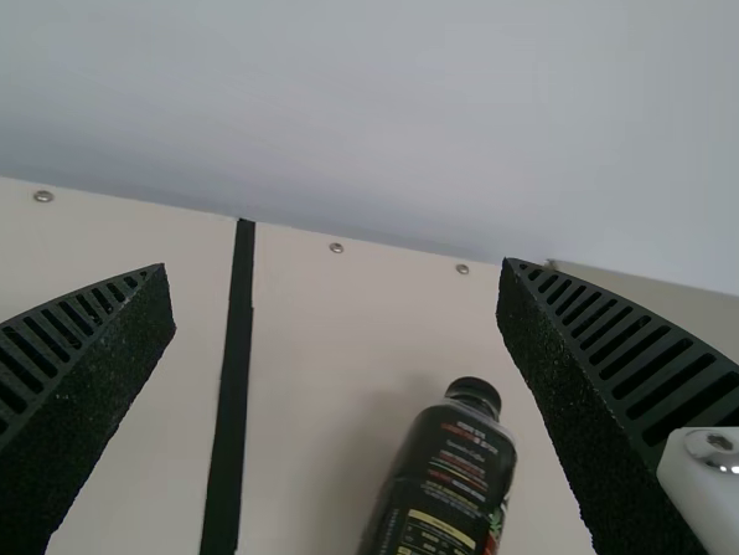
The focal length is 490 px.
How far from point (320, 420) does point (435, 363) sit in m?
0.123

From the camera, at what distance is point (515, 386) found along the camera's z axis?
42.7 centimetres

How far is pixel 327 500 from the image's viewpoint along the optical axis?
29.8cm

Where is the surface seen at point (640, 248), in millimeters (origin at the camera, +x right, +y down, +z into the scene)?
(351, -37, 629)

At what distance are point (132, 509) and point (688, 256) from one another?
27.28 inches

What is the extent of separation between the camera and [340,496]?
0.996 feet

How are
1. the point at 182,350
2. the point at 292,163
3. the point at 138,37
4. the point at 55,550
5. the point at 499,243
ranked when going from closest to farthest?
the point at 55,550
the point at 182,350
the point at 138,37
the point at 292,163
the point at 499,243

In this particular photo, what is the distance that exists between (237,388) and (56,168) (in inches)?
11.89

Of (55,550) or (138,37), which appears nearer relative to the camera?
(55,550)

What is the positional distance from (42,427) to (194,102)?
422 mm

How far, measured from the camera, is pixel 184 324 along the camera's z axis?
0.357 m

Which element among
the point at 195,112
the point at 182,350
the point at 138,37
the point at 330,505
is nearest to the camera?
the point at 330,505

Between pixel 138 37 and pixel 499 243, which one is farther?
pixel 499 243

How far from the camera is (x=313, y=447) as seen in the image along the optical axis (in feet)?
1.053

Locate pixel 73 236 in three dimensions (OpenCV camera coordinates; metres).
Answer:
(-0.235, -0.033, 0.383)

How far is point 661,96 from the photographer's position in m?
0.483

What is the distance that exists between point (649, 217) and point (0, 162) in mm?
702

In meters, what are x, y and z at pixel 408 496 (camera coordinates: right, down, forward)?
(0.020, 0.112, 0.248)

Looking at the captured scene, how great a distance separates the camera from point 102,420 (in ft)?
0.292

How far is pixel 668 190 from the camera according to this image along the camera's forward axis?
56.7 cm

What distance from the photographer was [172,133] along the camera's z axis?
0.454 meters

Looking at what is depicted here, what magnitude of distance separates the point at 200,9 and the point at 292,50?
7.8 centimetres

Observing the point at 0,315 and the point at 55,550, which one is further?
the point at 0,315
